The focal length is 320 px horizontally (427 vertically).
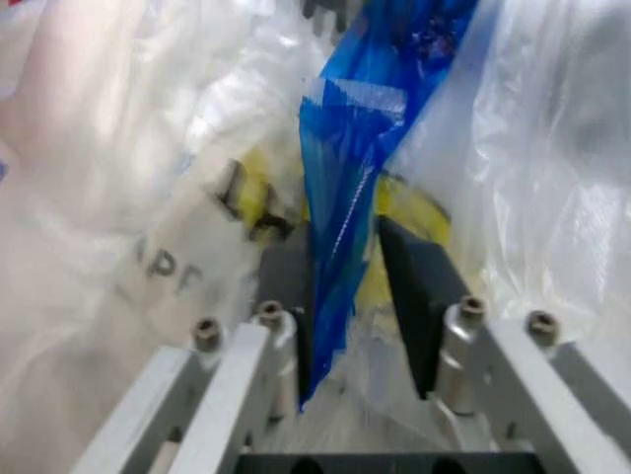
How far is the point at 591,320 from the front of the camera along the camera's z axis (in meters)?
0.112

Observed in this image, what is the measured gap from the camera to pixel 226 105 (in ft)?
0.590

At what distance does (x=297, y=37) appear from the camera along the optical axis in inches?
6.25

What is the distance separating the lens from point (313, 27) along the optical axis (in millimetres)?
155

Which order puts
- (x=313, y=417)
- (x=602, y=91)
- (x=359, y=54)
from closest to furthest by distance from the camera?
(x=602, y=91)
(x=359, y=54)
(x=313, y=417)

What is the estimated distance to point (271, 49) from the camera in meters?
0.164

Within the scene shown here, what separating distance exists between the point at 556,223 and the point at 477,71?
55 mm

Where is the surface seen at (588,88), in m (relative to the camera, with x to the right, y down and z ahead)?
(0.095, -0.039, 0.109)

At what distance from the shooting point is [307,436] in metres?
0.179

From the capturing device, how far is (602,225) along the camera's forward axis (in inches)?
4.25

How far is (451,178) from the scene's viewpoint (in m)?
0.141

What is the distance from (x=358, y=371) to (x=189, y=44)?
0.176 meters

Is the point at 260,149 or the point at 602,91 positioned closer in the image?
the point at 602,91

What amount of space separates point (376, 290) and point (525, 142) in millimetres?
78

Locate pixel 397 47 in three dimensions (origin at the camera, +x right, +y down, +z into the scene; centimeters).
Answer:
(3.8, -6.4, 14.2)

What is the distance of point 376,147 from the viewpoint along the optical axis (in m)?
0.128

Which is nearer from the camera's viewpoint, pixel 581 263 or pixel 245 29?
pixel 581 263

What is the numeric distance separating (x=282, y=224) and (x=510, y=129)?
0.109 m

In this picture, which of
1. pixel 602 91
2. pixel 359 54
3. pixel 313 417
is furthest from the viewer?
pixel 313 417

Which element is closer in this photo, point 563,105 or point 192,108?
point 563,105

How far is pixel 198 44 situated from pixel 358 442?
193 millimetres

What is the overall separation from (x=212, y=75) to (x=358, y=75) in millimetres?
90

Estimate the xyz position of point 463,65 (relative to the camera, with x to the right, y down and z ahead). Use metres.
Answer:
(0.064, -0.056, 0.135)
